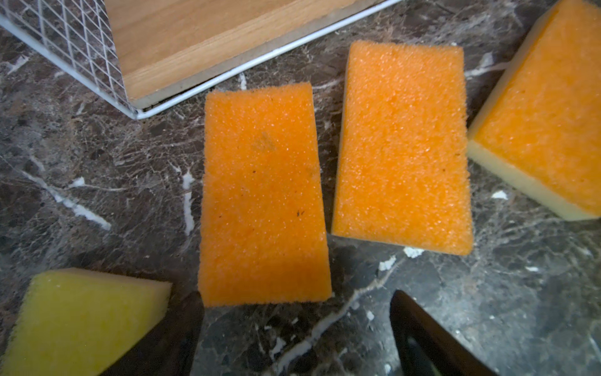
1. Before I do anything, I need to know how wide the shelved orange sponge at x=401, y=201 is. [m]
About 0.068 meters.
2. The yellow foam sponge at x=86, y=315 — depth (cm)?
About 10.9 centimeters.
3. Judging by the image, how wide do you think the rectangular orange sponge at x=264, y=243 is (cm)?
About 6.8 centimeters.
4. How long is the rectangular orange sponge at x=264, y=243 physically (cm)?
About 11.5 centimeters.
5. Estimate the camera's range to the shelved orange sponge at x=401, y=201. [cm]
About 11.2 centimeters.
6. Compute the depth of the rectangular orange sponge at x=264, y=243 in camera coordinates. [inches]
About 4.5 inches.
